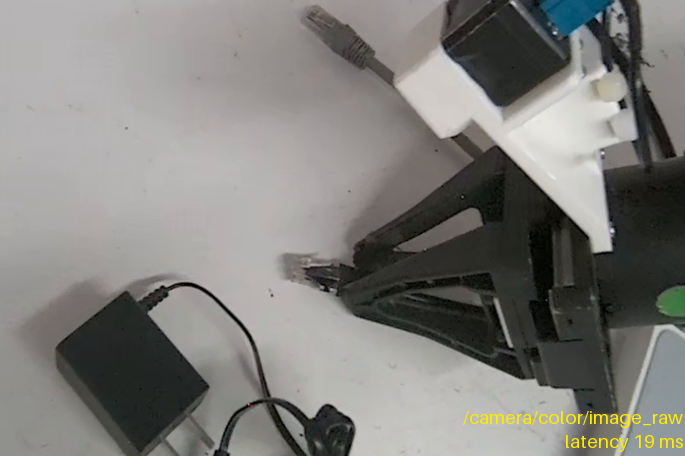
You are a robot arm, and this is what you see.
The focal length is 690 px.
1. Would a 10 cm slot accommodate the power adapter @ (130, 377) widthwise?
yes
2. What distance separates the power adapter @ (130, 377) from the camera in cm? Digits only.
25.1
